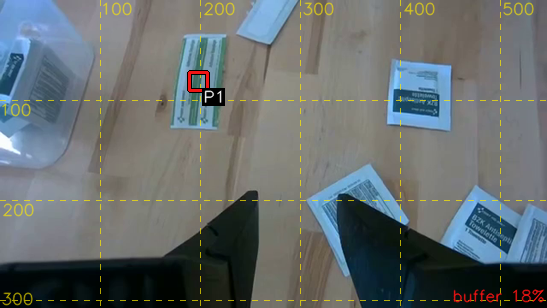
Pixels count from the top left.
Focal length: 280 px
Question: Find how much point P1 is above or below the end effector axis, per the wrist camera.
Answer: 3.4 cm up in the tool frame.

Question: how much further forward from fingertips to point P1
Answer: 14.9 cm.

